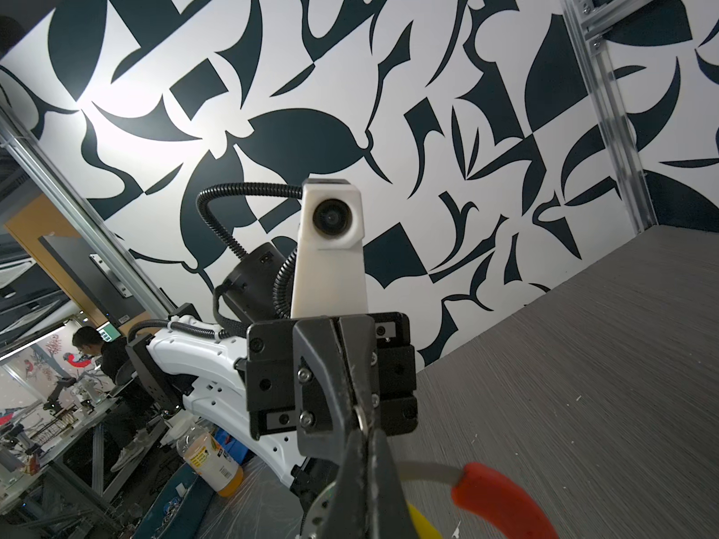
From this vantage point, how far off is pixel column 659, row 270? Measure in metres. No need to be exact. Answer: 0.53 m.
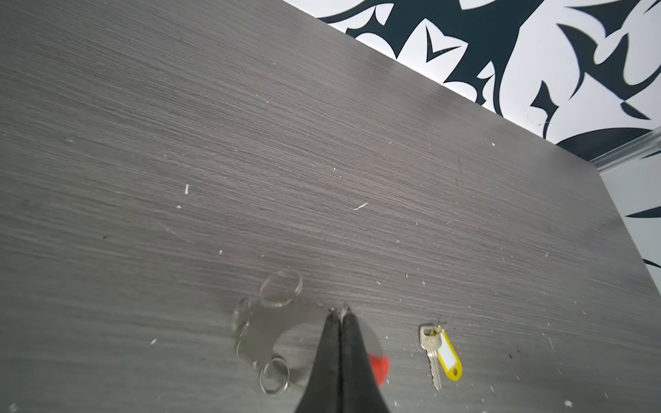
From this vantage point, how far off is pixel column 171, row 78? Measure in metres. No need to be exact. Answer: 0.27 m.
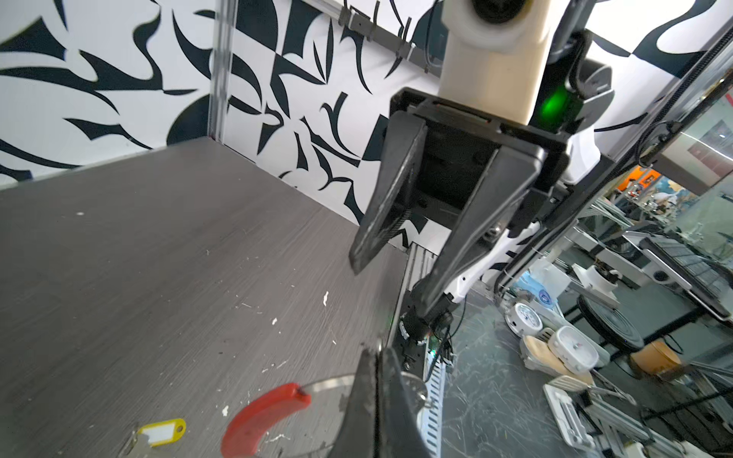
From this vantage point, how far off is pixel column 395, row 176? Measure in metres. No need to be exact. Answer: 0.12 m.
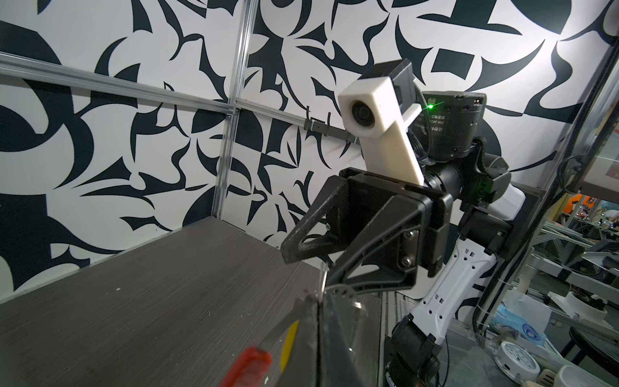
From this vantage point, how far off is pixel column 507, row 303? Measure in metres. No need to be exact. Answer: 0.73 m.
